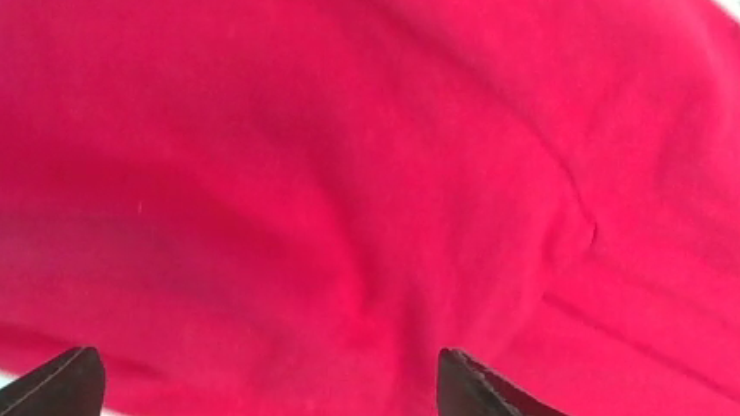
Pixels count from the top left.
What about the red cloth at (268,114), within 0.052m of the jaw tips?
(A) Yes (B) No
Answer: B
